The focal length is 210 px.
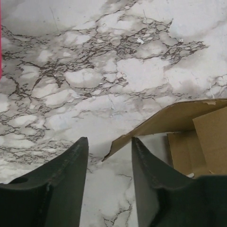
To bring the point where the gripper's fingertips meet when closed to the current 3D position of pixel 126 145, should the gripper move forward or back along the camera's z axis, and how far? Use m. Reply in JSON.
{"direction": "forward", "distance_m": 0.067}

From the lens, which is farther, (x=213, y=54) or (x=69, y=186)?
(x=213, y=54)

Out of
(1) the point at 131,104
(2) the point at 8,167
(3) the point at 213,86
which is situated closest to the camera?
(2) the point at 8,167

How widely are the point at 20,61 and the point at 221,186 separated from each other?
0.226m

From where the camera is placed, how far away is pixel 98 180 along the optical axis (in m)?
0.204

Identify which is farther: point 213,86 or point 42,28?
point 213,86

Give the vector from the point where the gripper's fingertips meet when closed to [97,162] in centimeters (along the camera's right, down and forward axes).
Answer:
(-1.3, 2.9, 5.9)

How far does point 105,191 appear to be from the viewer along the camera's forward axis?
0.203 meters

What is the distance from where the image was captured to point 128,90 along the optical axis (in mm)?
230

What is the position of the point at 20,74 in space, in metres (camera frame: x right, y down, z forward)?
(-0.096, -0.040, 0.213)

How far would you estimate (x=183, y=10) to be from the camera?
268mm

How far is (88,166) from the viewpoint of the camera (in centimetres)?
20.5

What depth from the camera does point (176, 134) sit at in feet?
0.727

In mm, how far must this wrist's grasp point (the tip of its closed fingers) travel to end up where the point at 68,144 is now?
72

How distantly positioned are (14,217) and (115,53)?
21.2 centimetres

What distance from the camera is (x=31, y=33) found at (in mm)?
225

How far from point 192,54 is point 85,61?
5.30 inches

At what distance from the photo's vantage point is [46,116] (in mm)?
209

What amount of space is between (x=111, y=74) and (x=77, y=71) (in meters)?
0.038

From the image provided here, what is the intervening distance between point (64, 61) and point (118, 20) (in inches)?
3.28

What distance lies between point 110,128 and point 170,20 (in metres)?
0.160

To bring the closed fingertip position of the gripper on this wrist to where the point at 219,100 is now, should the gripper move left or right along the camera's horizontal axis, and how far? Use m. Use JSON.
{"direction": "right", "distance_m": 0.080}

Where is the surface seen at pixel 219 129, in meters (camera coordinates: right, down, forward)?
(0.080, 0.012, 0.152)

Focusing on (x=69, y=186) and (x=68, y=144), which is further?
(x=68, y=144)

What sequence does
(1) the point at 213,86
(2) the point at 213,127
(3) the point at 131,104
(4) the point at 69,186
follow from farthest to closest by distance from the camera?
(1) the point at 213,86 → (3) the point at 131,104 → (2) the point at 213,127 → (4) the point at 69,186

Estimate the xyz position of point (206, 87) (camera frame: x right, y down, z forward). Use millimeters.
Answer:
(114, -32, 248)

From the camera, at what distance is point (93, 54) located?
23.2 centimetres
